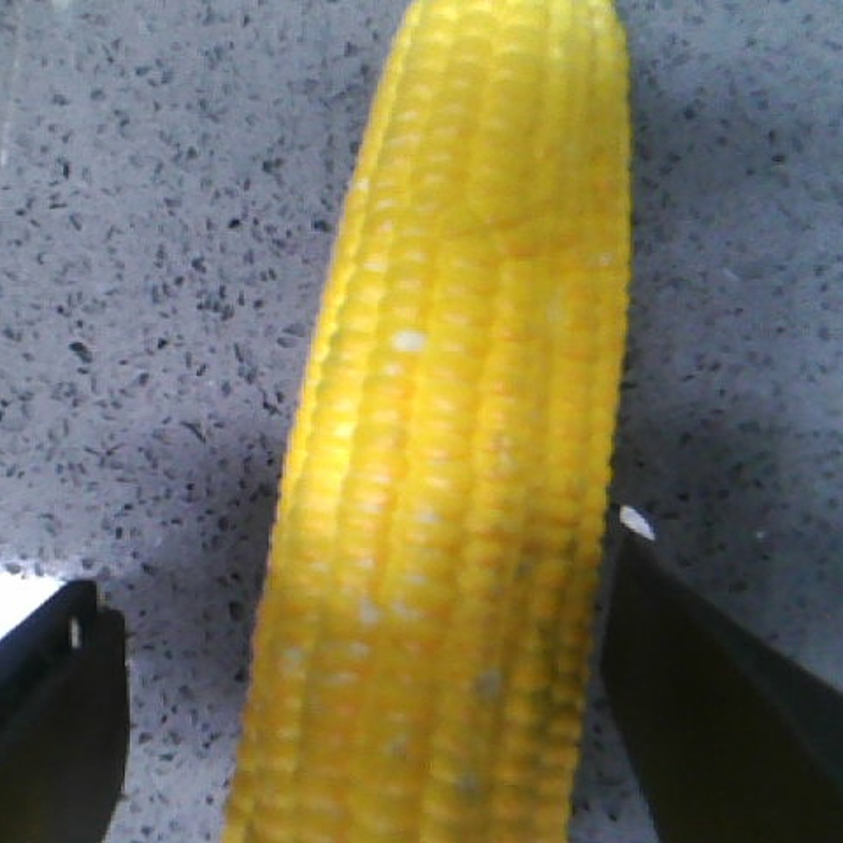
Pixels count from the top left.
### How much do the fingers need to go left or right to get in line with the yellow corn at column 413, row 712?
Right by 0.6 centimetres.

### wrist view, how much up or down to line the jaws with the yellow corn at column 413, row 712?
Down by 0.5 centimetres.

### So how far away from us is the yellow corn at column 413, row 712 in this picture?
11.0 centimetres.

